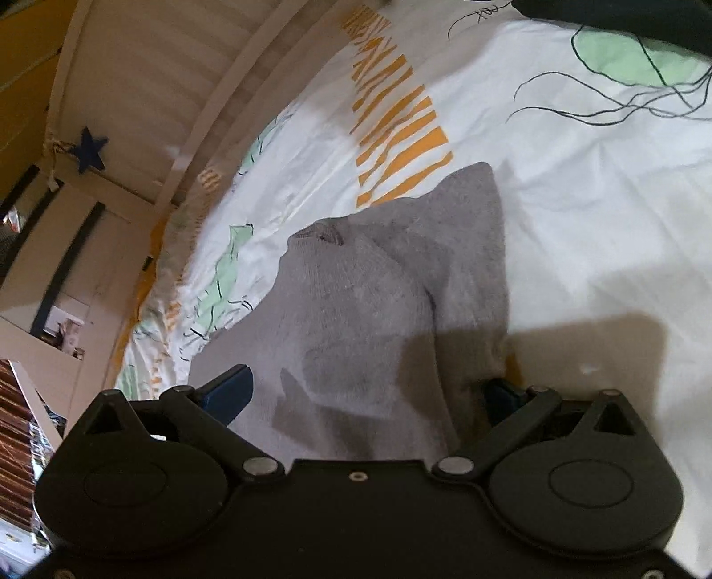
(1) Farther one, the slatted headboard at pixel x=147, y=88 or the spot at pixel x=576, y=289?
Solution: slatted headboard at pixel x=147, y=88
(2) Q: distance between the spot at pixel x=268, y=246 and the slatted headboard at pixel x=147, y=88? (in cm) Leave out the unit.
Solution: 114.3
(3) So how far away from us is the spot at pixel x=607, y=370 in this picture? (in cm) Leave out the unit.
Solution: 8.2
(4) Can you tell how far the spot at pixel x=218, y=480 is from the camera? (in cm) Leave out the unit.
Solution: 5.0
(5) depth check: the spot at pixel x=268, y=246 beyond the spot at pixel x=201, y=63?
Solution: No.
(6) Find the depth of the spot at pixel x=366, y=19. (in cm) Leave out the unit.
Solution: 59.5
